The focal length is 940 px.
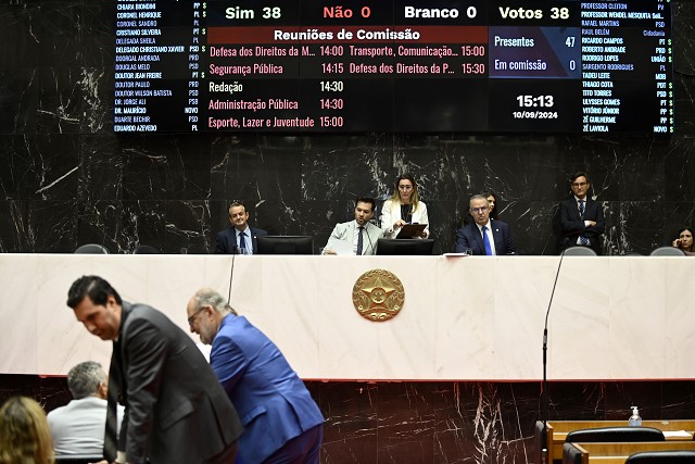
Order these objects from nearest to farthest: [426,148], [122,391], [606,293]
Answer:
[122,391], [606,293], [426,148]

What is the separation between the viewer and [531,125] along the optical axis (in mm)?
10570

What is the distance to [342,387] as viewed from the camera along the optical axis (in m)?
7.76

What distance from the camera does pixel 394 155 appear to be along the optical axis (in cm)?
1102

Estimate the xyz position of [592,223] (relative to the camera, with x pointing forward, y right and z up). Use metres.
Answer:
(10.55, 2.75, 0.10)

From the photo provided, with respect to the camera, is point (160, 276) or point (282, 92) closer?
point (160, 276)

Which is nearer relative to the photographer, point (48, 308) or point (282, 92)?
point (48, 308)

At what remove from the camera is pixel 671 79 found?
1061 centimetres

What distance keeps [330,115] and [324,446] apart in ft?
13.9

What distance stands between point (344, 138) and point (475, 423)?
14.4 feet

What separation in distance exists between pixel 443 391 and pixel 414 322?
663mm

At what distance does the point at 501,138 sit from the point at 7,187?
5.94 meters

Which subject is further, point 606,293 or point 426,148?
point 426,148

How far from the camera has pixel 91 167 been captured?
11.2 m

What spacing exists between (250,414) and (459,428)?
331cm

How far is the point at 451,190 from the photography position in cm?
1104

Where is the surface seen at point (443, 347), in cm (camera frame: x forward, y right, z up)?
(754, 77, -92)

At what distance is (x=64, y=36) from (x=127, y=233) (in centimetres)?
252

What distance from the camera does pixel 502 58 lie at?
10508 mm

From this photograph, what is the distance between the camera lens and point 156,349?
3852mm

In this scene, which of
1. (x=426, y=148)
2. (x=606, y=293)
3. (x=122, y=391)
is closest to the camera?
(x=122, y=391)

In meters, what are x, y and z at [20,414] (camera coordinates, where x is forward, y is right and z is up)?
(3.18, -1.11, -0.62)

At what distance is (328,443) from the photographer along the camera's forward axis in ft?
25.3
